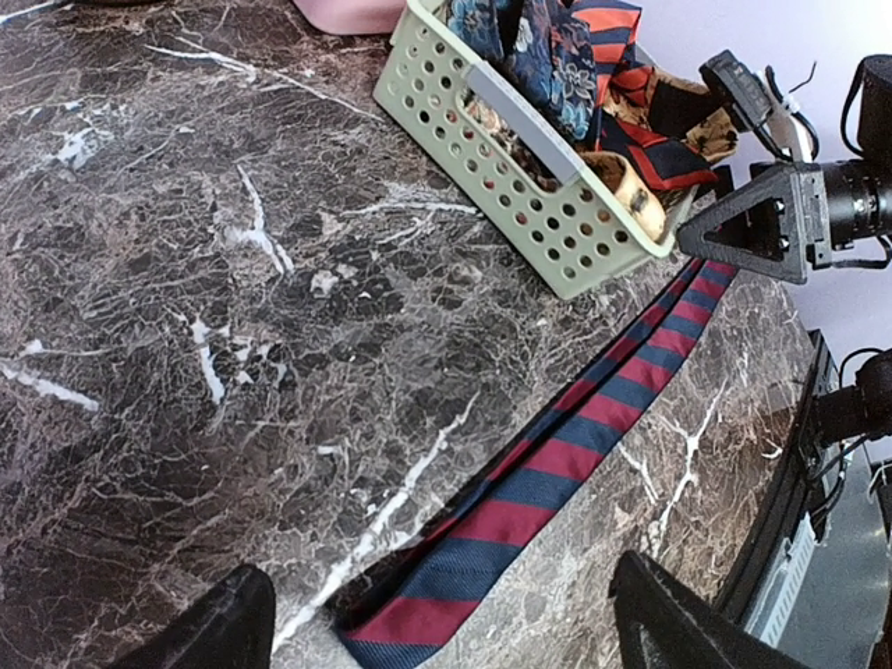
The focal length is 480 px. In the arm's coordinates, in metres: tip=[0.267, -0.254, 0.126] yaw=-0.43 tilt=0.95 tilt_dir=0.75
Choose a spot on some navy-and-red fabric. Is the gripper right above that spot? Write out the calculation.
Navy-and-red fabric: at (448, 574)
Spot straight below the gripper: (317, 564)
Error right in the image ≈ 0.054 m
Error up in the image ≈ -0.004 m
Image right, in the arm's axes = (cos(yaw), sin(yaw)) = (cos(-0.43), sin(-0.43)) = (0.909, -0.417)
Image up, in the arm's axes = (-sin(yaw), cos(yaw)) = (0.417, 0.909)
Move = error right · image right + error up · image up = 0.054 · (0.909, -0.417) + (-0.004) · (0.417, 0.909) = (0.047, -0.026) m
Target = tip + move = (0.267, -0.254) + (0.047, -0.026) = (0.314, -0.280) m
Distance to move = √(0.047² + (-0.026)²) = 0.054 m
Lined up (within 0.02 m)? 0.054 ≥ 0.02, so no
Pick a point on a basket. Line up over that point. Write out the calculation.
Basket: at (574, 233)
Spot straight below the gripper: (317, 564)
Error right in the image ≈ 0.118 m
Error up in the image ≈ 0.172 m
Image right, in the arm's axes = (cos(yaw), sin(yaw)) = (cos(-0.43), sin(-0.43)) = (0.909, -0.417)
Image up, in the arm's axes = (-sin(yaw), cos(yaw)) = (0.417, 0.909)
Move = error right · image right + error up · image up = 0.118 · (0.909, -0.417) + 0.172 · (0.417, 0.909) = (0.179, 0.107) m
Target = tip + move = (0.267, -0.254) + (0.179, 0.107) = (0.446, -0.147) m
Distance to move = √(0.179² + 0.107²) = 0.209 m
Lined up before moving (within 0.02 m)? 0.209 ≥ 0.02, so no
